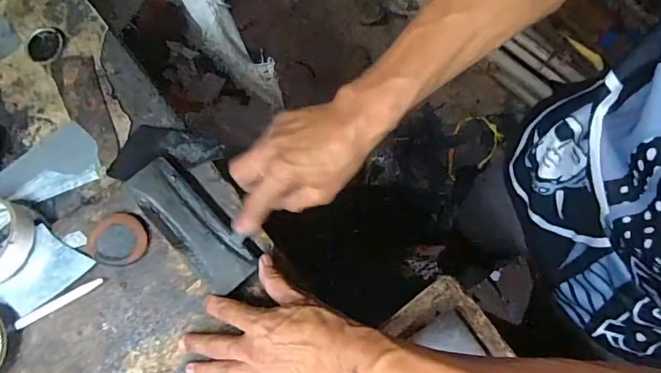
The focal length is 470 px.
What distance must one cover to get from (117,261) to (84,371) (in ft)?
0.34

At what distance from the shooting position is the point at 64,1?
54.3 cm

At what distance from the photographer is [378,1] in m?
1.51

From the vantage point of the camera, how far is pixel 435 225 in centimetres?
134.9

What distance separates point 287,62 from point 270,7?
0.25 meters

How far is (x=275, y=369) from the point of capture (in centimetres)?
38.2

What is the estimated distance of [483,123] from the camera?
4.694 ft

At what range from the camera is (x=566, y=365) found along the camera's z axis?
263 millimetres

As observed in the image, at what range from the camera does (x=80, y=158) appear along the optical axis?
50.2cm

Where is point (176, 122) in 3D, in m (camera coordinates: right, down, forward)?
(-0.168, -0.069, 0.507)

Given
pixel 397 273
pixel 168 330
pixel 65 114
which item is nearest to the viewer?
pixel 168 330

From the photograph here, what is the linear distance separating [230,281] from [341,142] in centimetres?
16.8

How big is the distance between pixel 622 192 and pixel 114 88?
0.51 meters

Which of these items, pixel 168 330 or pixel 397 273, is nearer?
pixel 168 330

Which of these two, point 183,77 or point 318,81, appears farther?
point 318,81

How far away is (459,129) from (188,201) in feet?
3.71

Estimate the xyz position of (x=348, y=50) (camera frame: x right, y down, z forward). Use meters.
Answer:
(0.056, -0.433, 1.483)

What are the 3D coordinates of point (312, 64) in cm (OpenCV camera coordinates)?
(-5.6, -38.5, 147.3)

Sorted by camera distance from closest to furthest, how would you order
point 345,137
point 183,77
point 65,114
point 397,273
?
point 345,137
point 65,114
point 183,77
point 397,273

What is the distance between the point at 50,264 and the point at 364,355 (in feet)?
1.07

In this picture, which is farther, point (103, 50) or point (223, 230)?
point (103, 50)

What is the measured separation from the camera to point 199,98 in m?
0.81

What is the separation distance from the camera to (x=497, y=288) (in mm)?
1295
